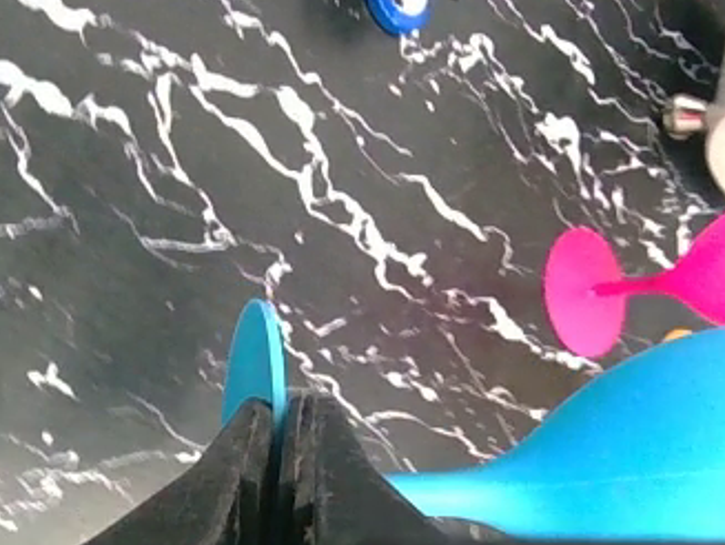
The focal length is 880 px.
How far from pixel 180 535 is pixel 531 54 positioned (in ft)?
1.508

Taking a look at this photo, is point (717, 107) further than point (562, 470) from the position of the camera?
Yes

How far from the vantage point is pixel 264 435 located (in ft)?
0.410

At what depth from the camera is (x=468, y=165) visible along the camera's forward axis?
457 mm

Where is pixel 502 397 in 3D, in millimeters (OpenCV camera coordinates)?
(72, 65, 453)

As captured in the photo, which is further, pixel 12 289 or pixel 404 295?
pixel 404 295

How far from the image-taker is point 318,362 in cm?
37.7

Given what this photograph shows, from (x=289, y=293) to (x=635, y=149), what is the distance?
0.294m

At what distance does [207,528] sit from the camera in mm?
84

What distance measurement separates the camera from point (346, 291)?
0.392 metres

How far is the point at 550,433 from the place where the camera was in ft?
0.603

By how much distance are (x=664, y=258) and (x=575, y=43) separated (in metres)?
0.150

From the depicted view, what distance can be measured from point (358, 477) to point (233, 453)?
0.70 inches

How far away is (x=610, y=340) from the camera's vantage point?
1.710ft

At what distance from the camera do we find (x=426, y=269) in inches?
16.81

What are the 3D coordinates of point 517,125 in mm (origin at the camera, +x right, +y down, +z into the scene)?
(85, -81, 487)

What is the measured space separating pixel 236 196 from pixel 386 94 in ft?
0.346

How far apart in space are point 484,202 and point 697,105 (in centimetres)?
20.5

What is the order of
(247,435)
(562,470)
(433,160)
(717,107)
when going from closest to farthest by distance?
(247,435) < (562,470) < (433,160) < (717,107)

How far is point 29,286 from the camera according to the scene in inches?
11.72

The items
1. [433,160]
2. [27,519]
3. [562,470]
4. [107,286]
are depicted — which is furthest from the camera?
[433,160]

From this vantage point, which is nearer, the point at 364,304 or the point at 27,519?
the point at 27,519

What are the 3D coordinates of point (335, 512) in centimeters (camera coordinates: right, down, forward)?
(-0.3, 2.5, 8.9)
